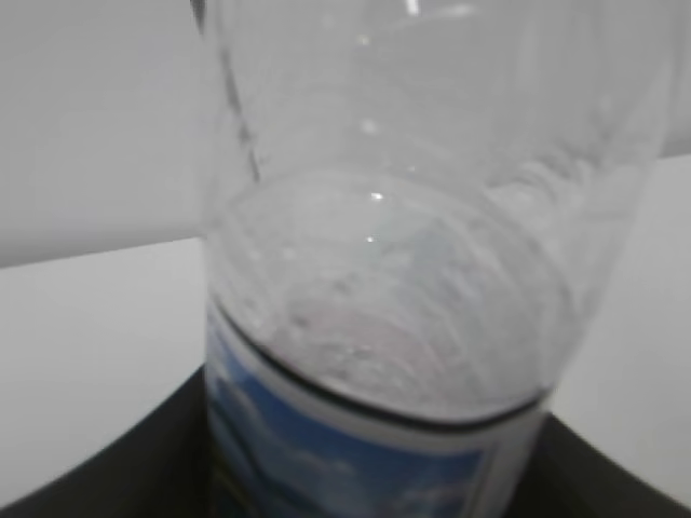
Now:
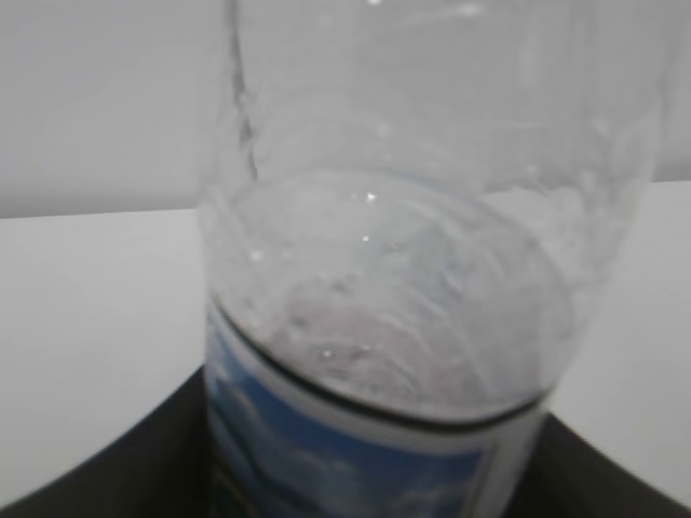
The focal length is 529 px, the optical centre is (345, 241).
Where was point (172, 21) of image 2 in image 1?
[176, 61]
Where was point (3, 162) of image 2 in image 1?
[33, 198]
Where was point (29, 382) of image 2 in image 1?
[79, 405]
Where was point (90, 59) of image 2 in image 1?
[104, 102]
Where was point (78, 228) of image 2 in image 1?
[106, 254]
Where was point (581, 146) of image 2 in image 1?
[573, 140]
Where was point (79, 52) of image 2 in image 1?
[93, 96]
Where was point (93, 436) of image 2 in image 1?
hidden
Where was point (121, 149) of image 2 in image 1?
[139, 179]
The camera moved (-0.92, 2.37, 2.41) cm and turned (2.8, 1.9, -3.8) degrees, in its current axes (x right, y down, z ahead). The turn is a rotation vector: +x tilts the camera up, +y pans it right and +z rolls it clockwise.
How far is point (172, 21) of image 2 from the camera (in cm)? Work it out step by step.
Same point in image 1: (176, 61)
Lens distortion: small
With the camera's turn undone = (176, 61) rotated by (-2.8, -1.9, 3.8) degrees = (171, 76)
Disparity in y = 76 - 21 = 55 px
Pixels from centre = 76 - 241 = -165 px
Depth = (focal length * move down - pixels from centre * move ahead) / disparity = (529 * 2.37 - (-165) * 2.41) / 55 = (1253.73 - (-397.65)) / 55 = 1651.38 / 55 = 30.0 cm
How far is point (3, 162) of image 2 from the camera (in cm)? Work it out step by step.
Same point in image 1: (33, 198)
Lens distortion: small
With the camera's turn undone = (33, 198) rotated by (-2.8, -1.9, 3.8) degrees = (13, 202)
Disparity in y = 202 - 162 = 40 px
Pixels from centre = 202 - 241 = -39 px
Depth = (focal length * move down - pixels from centre * move ahead) / disparity = (529 * 2.37 - (-39) * 2.41) / 40 = (1253.73 - (-93.99)) / 40 = 1347.72 / 40 = 33.7 cm
